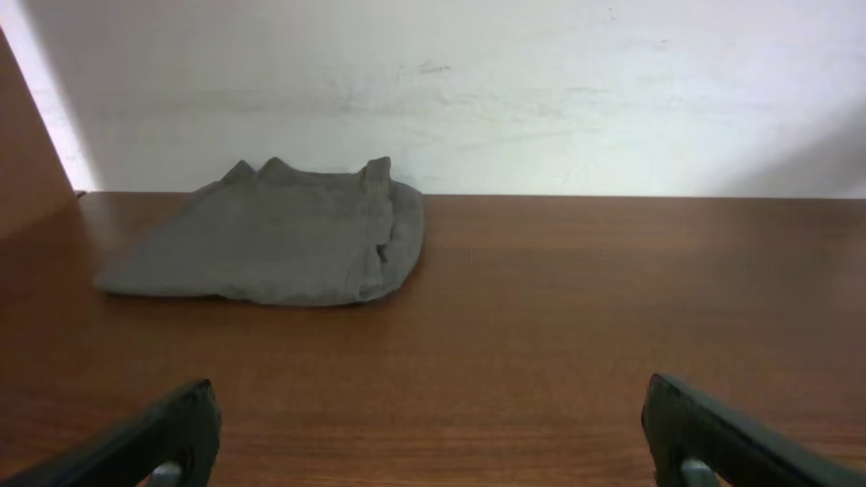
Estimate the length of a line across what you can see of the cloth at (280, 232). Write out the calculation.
True size ~ 30.4 cm
Endpoints: (152, 232), (422, 232)
Size in the image = 422 - 152 = 270 px
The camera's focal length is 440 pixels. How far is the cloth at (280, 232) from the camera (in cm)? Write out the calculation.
Depth = focal length * true size / size in the image = 440 * 30.4 / 270 = 49.5 cm
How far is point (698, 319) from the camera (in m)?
0.386
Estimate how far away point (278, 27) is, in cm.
53.4
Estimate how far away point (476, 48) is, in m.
0.537
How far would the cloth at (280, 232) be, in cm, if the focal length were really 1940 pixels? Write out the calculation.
Depth = focal length * true size / size in the image = 1940 * 30.4 / 270 = 218.4 cm
